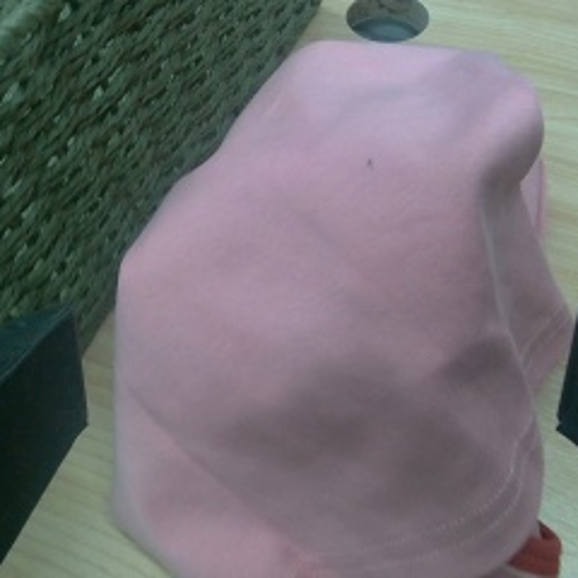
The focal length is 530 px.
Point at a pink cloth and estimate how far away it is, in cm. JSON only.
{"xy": [345, 319], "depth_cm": 13.2}
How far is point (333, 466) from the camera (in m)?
0.143
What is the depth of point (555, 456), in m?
0.188
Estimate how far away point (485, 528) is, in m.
0.138
